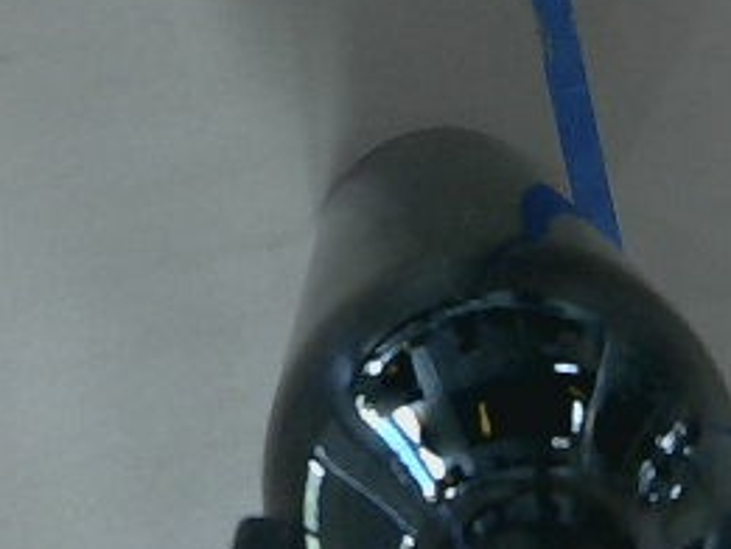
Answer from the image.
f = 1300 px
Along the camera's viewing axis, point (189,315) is 34.7 centimeters out.
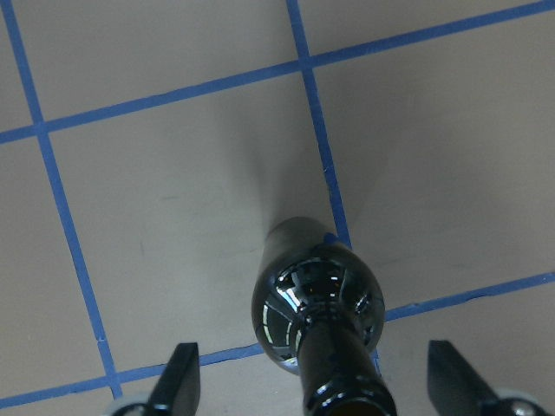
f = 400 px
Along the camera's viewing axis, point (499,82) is 35.3 centimeters out.
